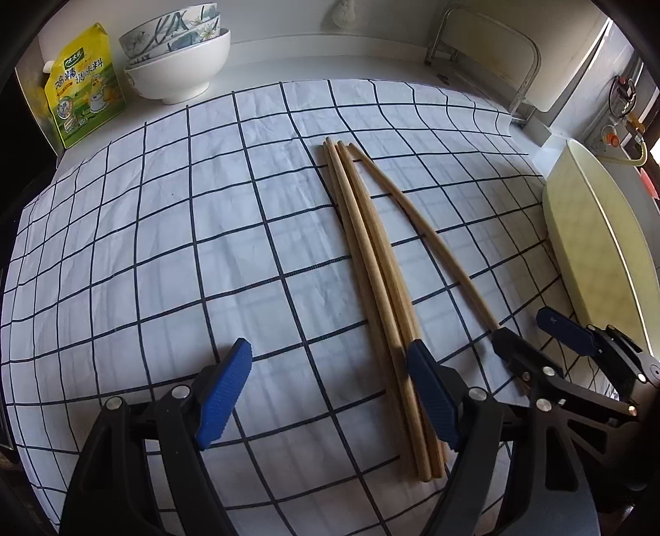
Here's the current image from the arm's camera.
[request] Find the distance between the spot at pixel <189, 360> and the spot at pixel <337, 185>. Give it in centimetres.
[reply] 14.5 cm.
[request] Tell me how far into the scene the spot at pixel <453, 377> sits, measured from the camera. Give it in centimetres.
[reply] 8.4 cm.
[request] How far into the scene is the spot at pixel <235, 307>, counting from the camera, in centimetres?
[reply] 13.0 cm.
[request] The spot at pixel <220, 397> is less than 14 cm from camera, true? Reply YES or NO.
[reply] YES.
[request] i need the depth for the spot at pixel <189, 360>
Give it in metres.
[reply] 0.115 m.
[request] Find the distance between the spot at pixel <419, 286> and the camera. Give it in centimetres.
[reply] 14.7 cm.
